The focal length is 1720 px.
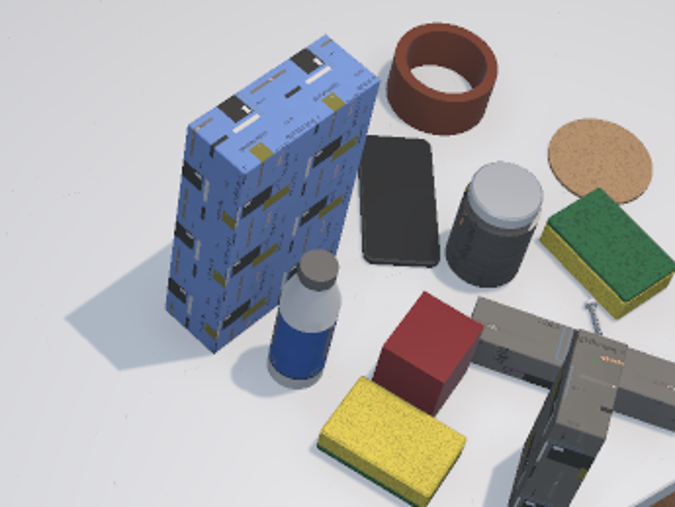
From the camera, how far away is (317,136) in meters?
1.274

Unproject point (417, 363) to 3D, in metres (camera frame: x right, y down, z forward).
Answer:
(0.063, 0.086, 1.351)

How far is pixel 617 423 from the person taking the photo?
143.1 cm

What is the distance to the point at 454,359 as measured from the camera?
1359mm

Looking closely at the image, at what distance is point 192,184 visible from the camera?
1.282 m

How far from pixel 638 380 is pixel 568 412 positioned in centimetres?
21.4

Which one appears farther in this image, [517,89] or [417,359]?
[517,89]

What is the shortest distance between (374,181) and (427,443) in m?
0.279

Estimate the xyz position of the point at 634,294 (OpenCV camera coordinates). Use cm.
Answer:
(25.7, 3.5, 147.1)

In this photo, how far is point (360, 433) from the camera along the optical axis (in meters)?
1.356

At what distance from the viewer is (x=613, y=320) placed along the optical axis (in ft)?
4.900

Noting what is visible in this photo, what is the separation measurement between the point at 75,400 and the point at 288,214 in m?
0.226

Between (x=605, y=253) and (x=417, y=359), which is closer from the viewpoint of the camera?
(x=417, y=359)

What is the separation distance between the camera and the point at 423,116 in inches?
61.84

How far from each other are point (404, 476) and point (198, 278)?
0.734 feet

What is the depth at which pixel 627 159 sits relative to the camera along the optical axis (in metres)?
1.600
